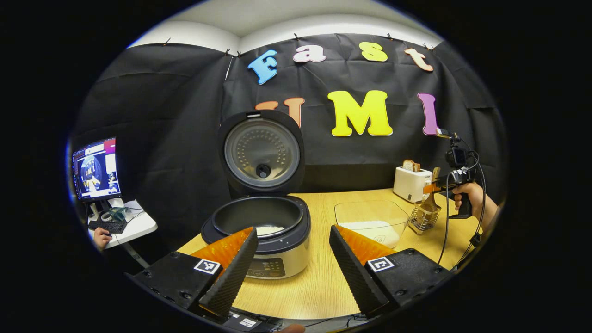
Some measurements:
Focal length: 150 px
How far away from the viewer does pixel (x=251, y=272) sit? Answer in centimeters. 17.8 cm
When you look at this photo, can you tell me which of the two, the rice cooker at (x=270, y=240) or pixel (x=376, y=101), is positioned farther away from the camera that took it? pixel (x=376, y=101)
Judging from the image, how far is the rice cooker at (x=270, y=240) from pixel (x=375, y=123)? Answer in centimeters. 73.3 cm
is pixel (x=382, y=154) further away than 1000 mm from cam no
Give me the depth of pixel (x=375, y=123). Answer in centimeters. 63.3 cm
